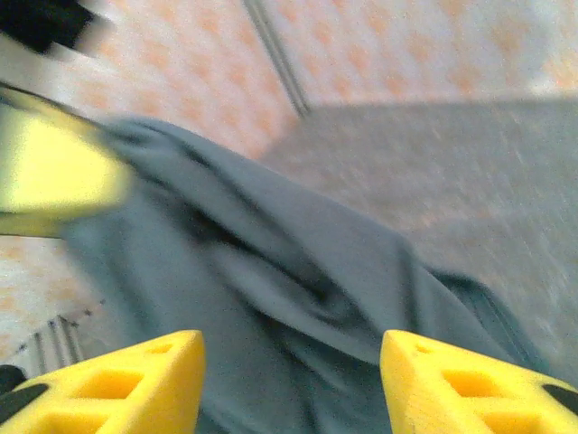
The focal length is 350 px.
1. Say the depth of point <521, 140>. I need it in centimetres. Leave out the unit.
47.1
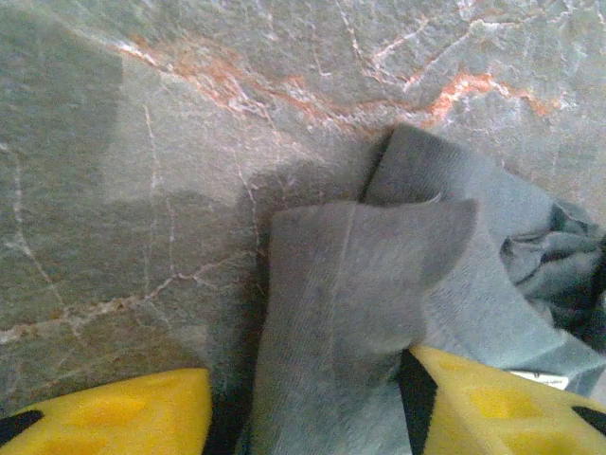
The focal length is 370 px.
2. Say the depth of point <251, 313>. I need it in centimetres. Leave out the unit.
9.3
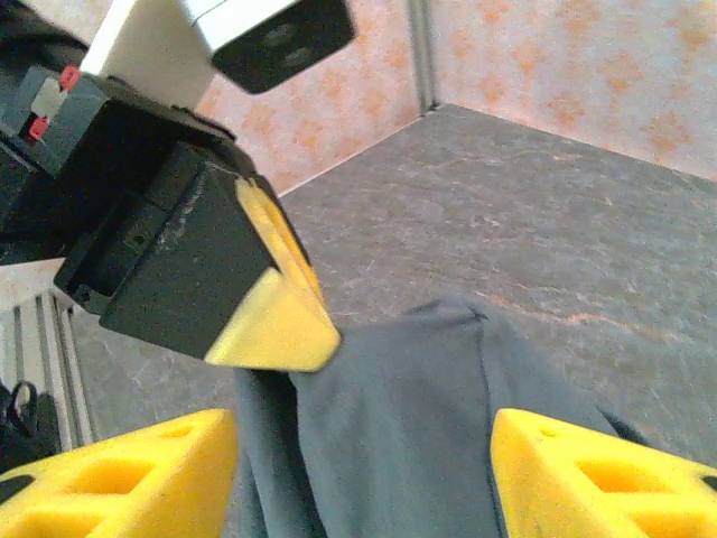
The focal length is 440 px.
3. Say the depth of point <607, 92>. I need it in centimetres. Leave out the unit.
57.0
